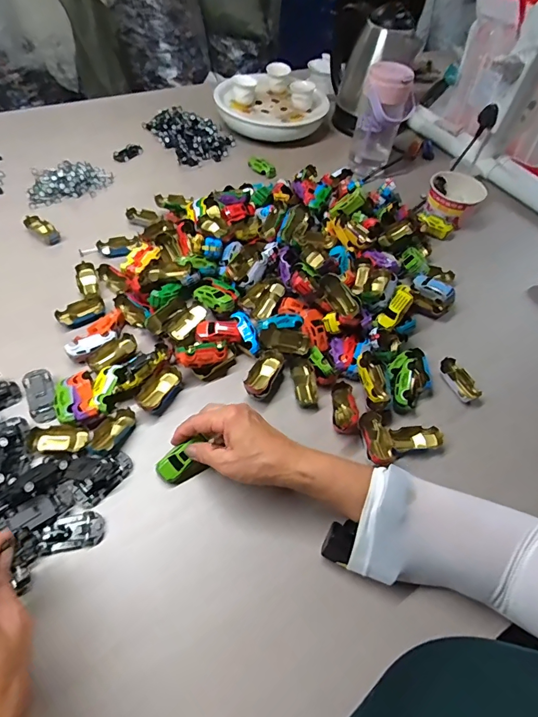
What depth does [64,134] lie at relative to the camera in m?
0.85

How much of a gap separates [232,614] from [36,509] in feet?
0.71

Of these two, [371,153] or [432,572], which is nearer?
[432,572]

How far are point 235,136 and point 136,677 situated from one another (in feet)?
3.03

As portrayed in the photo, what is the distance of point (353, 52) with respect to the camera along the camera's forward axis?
0.89 metres

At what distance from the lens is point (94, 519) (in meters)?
0.41

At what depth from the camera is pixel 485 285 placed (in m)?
0.69

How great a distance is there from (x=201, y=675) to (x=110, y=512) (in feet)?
0.56

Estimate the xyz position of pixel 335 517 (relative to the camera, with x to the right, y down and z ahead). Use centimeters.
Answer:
(6.8, 16.4, 42.0)

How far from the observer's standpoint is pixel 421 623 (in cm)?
37.3

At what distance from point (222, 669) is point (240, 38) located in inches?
97.91

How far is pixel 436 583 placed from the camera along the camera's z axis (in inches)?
14.99

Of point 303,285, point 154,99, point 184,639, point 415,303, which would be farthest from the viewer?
point 154,99

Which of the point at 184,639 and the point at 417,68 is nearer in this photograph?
the point at 184,639

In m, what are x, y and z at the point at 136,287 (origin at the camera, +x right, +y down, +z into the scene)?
(-0.178, -0.095, 0.546)

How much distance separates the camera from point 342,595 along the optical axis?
0.39 meters

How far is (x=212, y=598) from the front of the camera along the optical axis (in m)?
0.37

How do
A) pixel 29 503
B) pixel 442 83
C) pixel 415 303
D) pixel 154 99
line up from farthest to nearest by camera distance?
pixel 442 83
pixel 154 99
pixel 415 303
pixel 29 503

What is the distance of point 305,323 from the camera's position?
0.54 m

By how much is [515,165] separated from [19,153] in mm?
962

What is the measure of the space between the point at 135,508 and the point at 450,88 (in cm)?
105.6

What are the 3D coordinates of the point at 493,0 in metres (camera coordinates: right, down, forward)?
(0.420, -0.670, 0.770)
